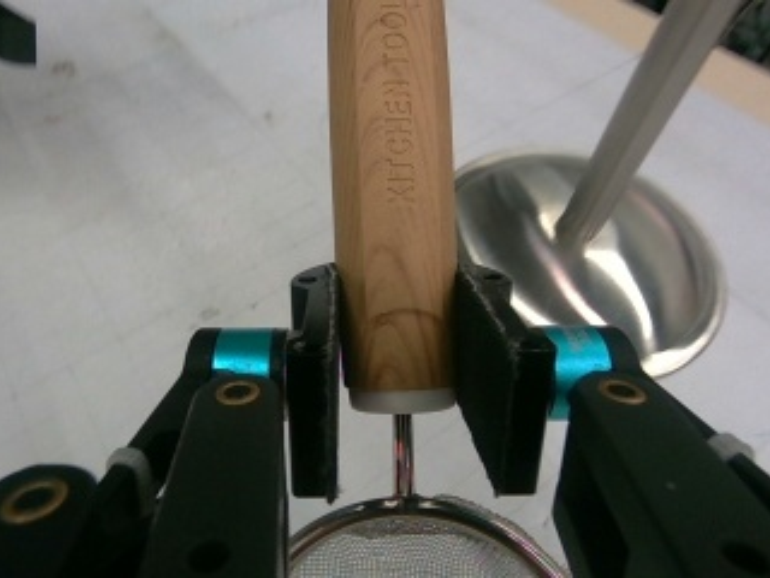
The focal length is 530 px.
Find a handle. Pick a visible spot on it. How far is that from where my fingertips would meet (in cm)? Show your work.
Where the fingertips would meet: at (382, 319), depth ≈ 11.2 cm
Handle: at (393, 184), depth ≈ 8.8 cm
Ahead = object depth - fingertip depth = 8.8 - 11.2 = -2.4 cm
Right of the fingertips ≈ 0.0 cm
Down from the fingertips ≈ -2.4 cm
Straight-line distance = sqrt(ahead^2 + right^2 + down^2) = sqrt((-2.4)^2 + 0.0^2 + (-2.4)^2) = 3.4 cm
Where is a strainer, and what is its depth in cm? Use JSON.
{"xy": [407, 535], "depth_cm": 8.4}
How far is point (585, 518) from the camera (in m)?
0.06
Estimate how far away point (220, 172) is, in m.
0.30
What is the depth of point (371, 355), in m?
0.08
